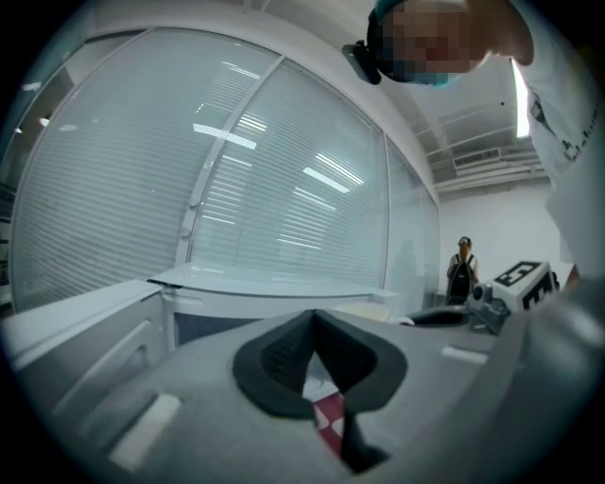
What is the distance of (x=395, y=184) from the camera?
1.128 meters

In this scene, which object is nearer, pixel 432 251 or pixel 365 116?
pixel 365 116

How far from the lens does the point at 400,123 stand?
4.802 ft

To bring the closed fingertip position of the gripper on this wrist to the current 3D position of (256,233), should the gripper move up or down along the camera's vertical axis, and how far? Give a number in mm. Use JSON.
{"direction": "up", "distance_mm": 86}

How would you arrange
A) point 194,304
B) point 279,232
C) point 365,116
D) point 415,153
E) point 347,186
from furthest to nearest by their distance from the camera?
point 415,153
point 365,116
point 347,186
point 279,232
point 194,304

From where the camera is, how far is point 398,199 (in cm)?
113.1

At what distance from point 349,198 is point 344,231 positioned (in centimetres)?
19.6

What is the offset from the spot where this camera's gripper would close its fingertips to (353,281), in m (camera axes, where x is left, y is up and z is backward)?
(-0.262, -0.166, -0.649)

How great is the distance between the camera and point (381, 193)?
0.974 meters

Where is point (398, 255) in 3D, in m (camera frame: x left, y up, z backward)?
(-0.783, -0.114, -1.066)

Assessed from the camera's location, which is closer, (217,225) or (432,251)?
(217,225)

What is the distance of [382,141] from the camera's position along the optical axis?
1097 millimetres

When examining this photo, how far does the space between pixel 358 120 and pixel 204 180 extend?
1259mm

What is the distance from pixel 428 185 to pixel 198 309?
2962 millimetres

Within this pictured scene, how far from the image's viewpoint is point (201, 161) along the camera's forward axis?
1.279ft

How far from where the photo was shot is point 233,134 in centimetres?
45.3

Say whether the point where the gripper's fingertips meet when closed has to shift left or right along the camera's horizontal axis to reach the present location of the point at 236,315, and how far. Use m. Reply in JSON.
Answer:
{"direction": "left", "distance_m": 0.097}

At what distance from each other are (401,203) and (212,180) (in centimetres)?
143.5

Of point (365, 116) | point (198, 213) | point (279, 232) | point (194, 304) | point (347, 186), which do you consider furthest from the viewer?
point (365, 116)

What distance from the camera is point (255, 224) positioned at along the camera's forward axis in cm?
50.3

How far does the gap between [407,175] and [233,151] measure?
177.5 cm

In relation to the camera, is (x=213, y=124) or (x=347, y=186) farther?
(x=347, y=186)

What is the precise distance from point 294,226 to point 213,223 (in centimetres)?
30.8

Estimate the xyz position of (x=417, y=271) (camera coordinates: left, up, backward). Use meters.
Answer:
(-1.256, -0.332, -1.335)

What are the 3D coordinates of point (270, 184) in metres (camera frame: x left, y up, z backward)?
(0.136, 0.230, -0.540)

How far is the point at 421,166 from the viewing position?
1696mm

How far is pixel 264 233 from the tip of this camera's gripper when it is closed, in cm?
44.6
